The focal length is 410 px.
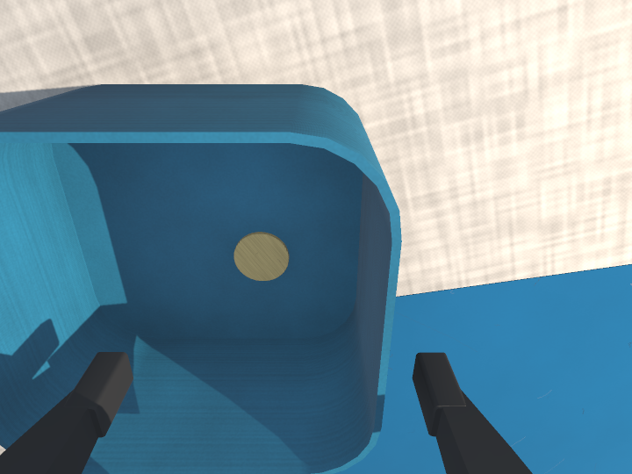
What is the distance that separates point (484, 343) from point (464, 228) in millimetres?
63

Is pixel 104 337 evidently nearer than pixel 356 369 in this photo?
No

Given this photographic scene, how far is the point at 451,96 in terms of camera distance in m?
0.142

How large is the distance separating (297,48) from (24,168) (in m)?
0.097

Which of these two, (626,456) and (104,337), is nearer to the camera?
(104,337)

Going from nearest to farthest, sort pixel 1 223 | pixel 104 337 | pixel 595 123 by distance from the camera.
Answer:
pixel 1 223 < pixel 595 123 < pixel 104 337

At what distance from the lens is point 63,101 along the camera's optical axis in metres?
0.111

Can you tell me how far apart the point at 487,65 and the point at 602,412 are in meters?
0.190

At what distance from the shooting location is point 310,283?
0.175 m

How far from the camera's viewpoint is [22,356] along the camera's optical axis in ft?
0.439

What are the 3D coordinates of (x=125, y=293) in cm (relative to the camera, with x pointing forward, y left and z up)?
(17.7, 8.2, -2.4)

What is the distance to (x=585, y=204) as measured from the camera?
0.529 feet

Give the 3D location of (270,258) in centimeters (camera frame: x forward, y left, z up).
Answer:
(16.7, 1.8, -0.9)

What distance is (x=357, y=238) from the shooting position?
0.165 m

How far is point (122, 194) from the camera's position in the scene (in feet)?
0.512

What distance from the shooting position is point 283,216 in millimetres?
160

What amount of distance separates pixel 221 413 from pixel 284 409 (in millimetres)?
23
